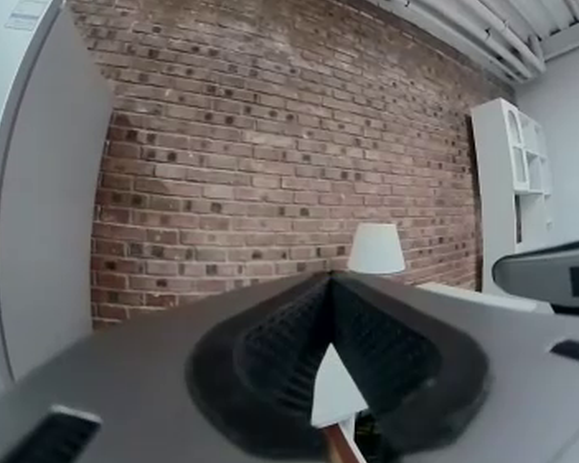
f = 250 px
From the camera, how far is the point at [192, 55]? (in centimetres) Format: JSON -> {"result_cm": 80.9}
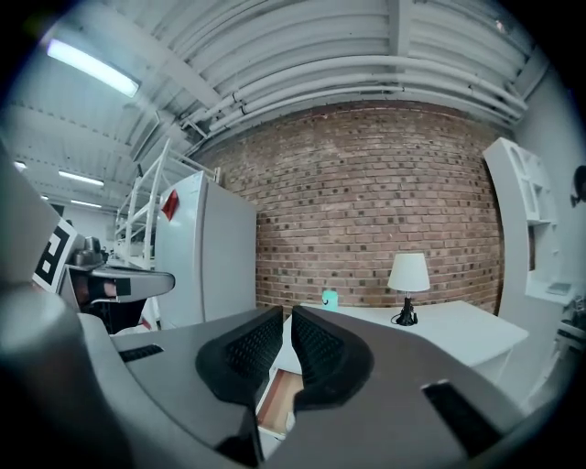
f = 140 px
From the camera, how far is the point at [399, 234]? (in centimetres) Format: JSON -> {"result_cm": 77.5}
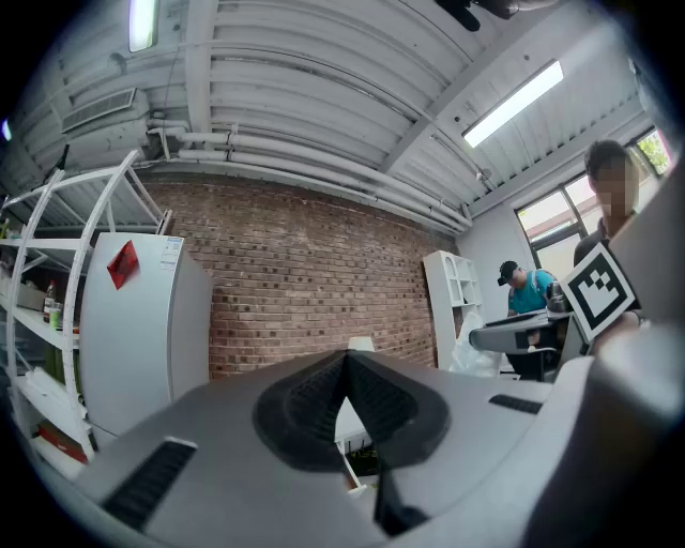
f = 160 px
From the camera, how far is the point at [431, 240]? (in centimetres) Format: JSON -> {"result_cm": 227.6}
